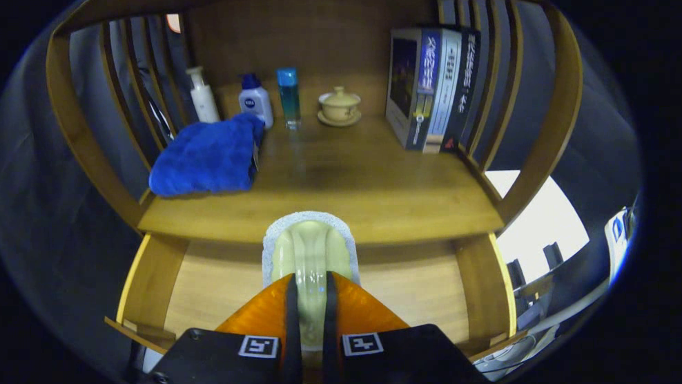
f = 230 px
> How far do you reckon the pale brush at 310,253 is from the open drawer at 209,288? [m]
Somewhere around 0.29 m.
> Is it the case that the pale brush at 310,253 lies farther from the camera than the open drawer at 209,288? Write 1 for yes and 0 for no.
0
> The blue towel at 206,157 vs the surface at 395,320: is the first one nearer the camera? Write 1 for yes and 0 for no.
0
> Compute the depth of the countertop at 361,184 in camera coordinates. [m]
Its depth is about 0.34 m.
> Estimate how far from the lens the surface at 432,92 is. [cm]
Roughly 32 cm.
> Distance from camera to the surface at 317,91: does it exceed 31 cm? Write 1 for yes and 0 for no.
1
